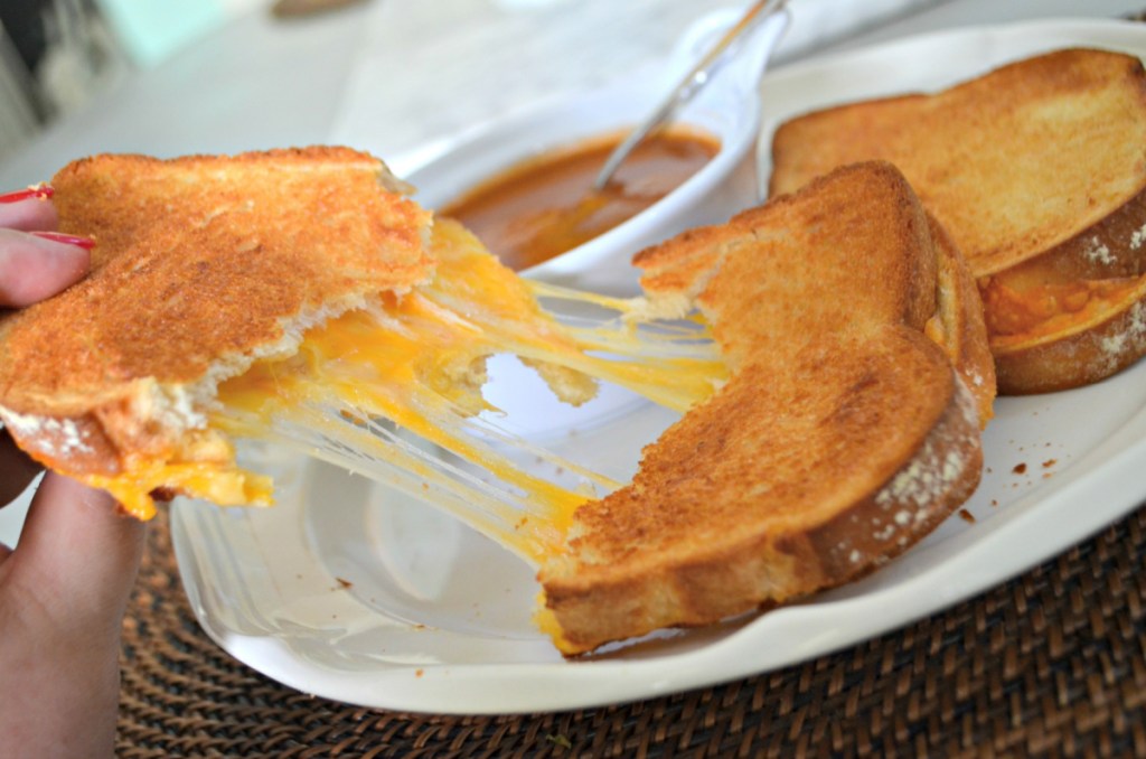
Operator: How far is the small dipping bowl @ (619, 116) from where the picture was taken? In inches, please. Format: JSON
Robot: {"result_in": 17.1}
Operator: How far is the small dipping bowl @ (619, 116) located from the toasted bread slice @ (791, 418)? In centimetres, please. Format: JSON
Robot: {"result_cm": 17.8}
